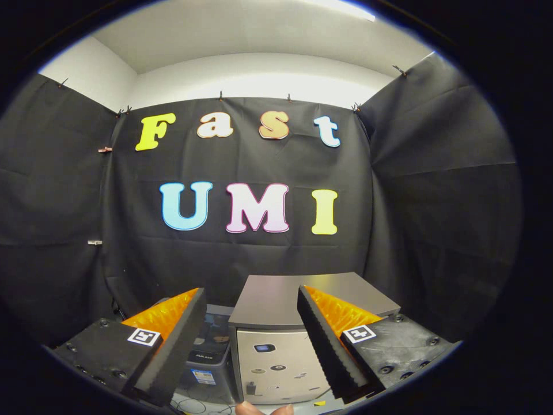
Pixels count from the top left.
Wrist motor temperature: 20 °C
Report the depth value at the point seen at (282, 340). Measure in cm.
Roughly 28.2cm.

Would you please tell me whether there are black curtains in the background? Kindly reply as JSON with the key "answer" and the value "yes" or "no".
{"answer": "yes"}

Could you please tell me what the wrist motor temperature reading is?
The wrist motor temperature is 20 °C.

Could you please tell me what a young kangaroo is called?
A young kangaroo is called a joey.

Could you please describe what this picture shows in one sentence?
A fisheye view shows two gripper jaws with orange inserts in front of a grey-topped cabinet, with black curtains behind carrying colourful letters that spell "Fast UMI".

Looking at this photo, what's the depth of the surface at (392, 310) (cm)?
Roughly 27.2cm.

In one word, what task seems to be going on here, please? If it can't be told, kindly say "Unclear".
Unclear

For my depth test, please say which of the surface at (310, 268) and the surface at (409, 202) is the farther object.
The surface at (310, 268).

